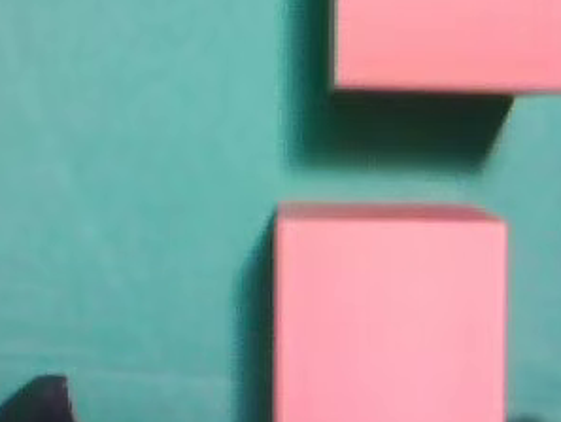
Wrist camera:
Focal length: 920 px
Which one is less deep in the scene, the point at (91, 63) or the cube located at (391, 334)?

the cube located at (391, 334)

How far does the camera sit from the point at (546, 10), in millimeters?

around 113 millimeters

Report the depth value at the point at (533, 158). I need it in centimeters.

around 14.4 centimeters

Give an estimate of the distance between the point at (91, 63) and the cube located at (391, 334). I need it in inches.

around 2.5 inches

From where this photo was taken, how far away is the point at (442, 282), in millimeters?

around 118 millimeters

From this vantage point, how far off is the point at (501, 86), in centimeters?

around 11.5 centimeters

